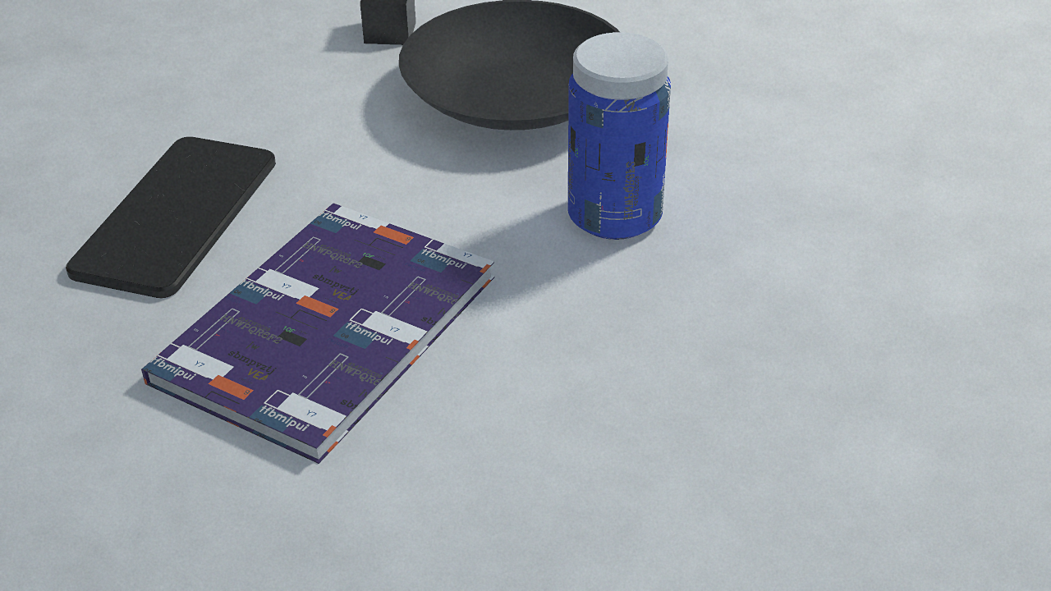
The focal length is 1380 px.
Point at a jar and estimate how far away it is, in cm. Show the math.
Pixel: (617, 135)
Edges: (614, 239), (621, 32)
Size in pixels = √((621 − 614)² + (239 − 32)²) = 207 px
Actual size ≈ 12.9 cm
Depth = focal length × actual size / size in pixels = 1380 × 12.9 / 207 = 86.0 cm
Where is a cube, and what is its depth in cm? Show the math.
Pixel: (387, 20)
Edges: (362, 22), (415, 22)
Size in pixels = 415 − 362 = 53 px
Actual size ≈ 4.1 cm
Depth = focal length × actual size / size in pixels = 1380 × 4.1 / 53 = 106.8 cm
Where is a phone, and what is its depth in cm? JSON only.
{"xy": [172, 217], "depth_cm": 89.2}
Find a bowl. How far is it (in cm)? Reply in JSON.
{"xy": [499, 61], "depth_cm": 104.3}
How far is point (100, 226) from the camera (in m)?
0.89
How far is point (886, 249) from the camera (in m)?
0.87
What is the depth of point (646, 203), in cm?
86.3
